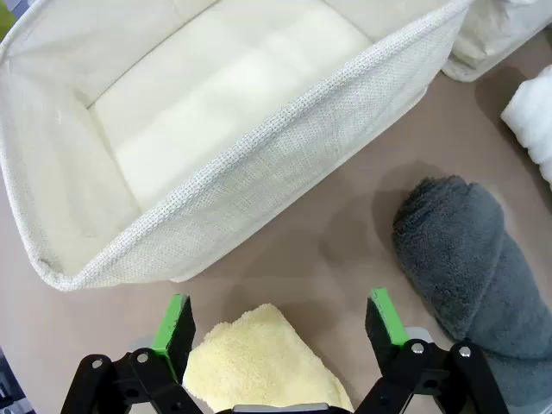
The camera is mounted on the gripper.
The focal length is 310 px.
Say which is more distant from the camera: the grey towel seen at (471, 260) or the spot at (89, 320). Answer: spot at (89, 320)
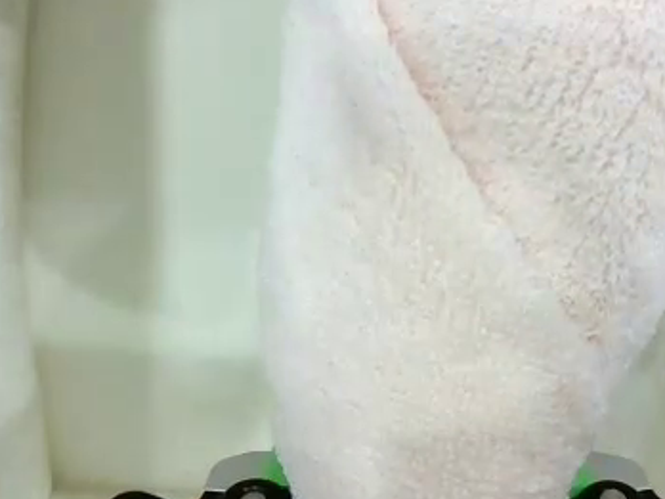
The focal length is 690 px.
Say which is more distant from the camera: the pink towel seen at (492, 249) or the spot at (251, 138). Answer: spot at (251, 138)
